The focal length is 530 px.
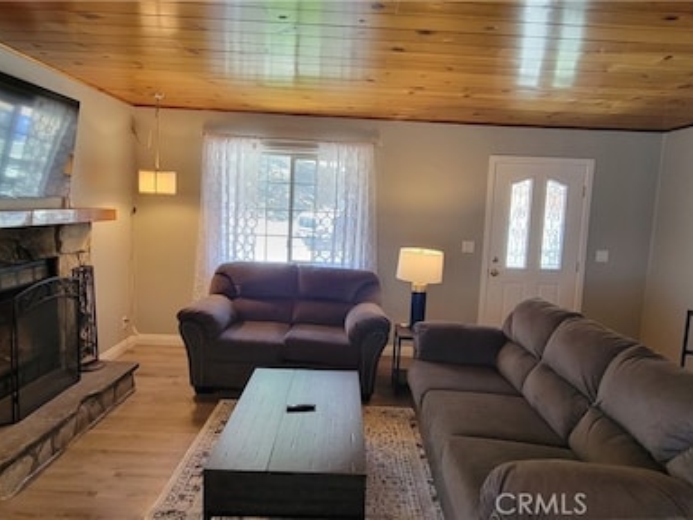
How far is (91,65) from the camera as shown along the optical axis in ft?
11.2

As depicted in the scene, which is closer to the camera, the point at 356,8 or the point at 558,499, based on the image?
the point at 558,499

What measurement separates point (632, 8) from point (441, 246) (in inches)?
126

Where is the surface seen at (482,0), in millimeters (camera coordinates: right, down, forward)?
(530, -1005, 2060)

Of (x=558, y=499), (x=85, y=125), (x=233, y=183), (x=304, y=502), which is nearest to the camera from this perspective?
(x=558, y=499)

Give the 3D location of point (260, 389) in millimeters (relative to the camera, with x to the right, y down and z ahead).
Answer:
(-455, 688, 2856)

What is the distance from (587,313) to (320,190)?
2.90 meters

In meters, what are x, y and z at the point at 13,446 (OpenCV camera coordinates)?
(-1.60, 0.90, 2.61)

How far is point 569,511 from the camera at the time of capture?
1.52 metres

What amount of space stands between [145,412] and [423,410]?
191 cm

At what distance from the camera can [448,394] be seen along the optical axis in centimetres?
278

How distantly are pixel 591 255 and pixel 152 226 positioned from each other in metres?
4.22

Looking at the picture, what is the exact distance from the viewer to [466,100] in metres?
3.92

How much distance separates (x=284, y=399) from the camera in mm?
2710

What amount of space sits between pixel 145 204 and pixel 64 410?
2415 millimetres

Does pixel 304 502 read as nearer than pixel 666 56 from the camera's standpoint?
Yes

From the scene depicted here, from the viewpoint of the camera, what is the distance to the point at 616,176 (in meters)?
5.07

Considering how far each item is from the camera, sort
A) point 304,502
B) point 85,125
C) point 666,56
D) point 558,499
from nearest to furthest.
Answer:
1. point 558,499
2. point 304,502
3. point 666,56
4. point 85,125

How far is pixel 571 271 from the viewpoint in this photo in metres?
5.18

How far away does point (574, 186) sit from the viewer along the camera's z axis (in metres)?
5.08

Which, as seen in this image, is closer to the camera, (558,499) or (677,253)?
(558,499)

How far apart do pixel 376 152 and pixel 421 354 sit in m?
2.23

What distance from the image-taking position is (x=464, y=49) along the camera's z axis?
8.79 ft
